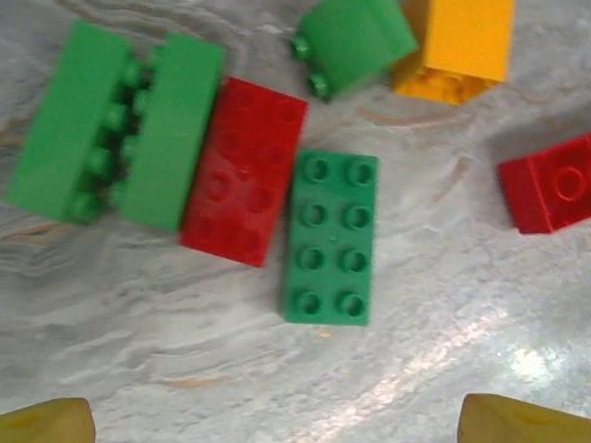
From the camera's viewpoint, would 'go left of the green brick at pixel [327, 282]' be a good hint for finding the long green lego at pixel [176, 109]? Yes.
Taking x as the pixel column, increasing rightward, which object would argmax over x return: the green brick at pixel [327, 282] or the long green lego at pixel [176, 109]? The green brick.
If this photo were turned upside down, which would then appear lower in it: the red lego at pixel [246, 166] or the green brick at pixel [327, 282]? The red lego.
